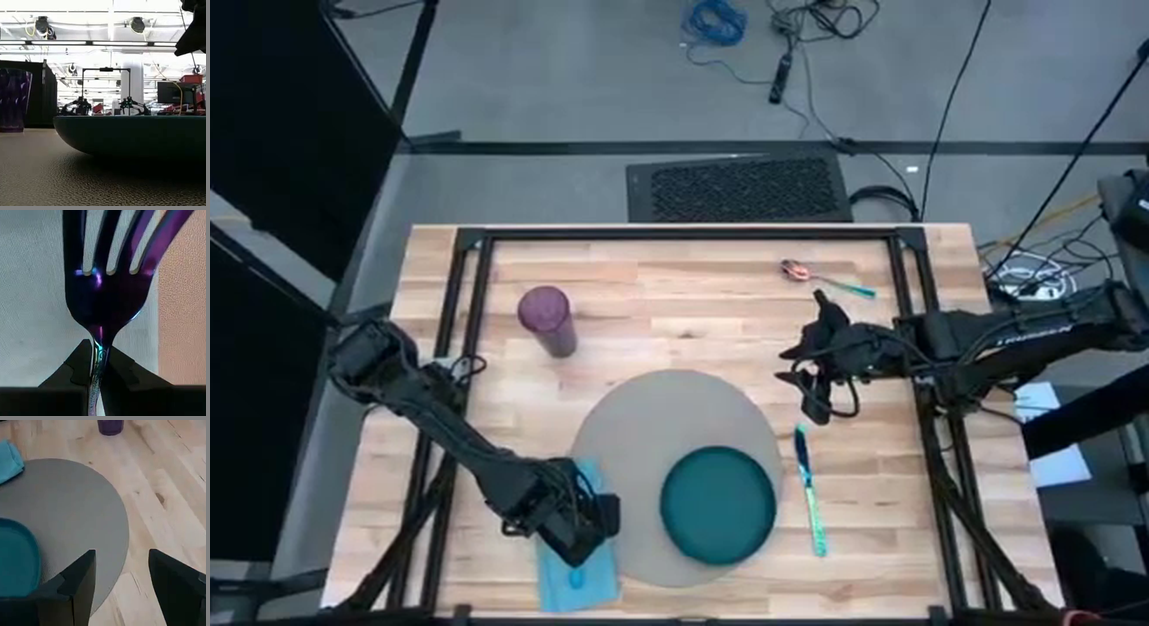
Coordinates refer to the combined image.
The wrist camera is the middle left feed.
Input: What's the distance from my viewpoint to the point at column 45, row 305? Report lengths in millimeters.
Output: It's 115 millimeters away.
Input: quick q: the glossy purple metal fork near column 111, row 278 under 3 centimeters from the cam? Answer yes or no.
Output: no
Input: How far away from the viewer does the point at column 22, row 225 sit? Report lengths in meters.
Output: I'd estimate 0.093 meters.
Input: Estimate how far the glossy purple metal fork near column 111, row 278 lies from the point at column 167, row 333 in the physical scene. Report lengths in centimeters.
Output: Somewhere around 9.6 centimeters.
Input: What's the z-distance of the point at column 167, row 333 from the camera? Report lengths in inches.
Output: Close to 6.1 inches.
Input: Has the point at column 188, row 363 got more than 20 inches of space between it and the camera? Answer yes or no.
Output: no
